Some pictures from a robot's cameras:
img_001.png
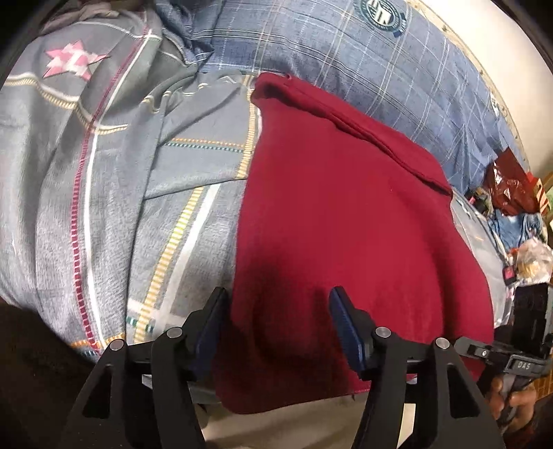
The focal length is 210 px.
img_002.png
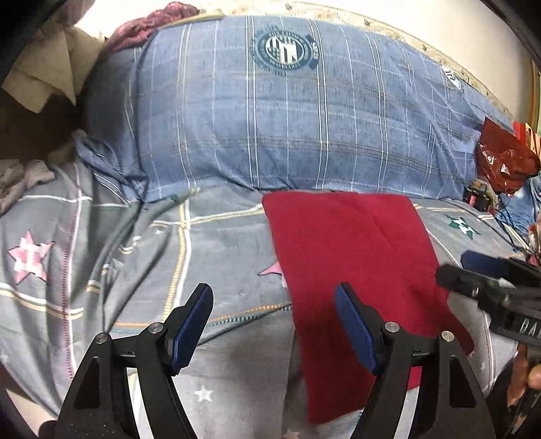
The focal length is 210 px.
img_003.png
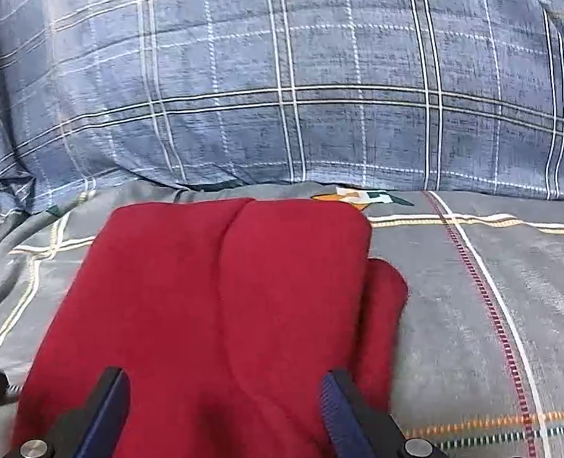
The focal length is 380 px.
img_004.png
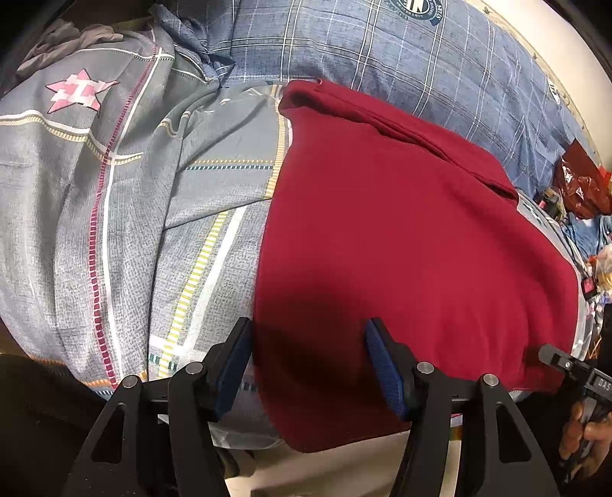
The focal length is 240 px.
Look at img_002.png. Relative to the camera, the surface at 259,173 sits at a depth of 46.7 centimeters.
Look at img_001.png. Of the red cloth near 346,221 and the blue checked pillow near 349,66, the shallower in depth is the red cloth.
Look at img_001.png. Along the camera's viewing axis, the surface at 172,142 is 19.4 centimeters out.
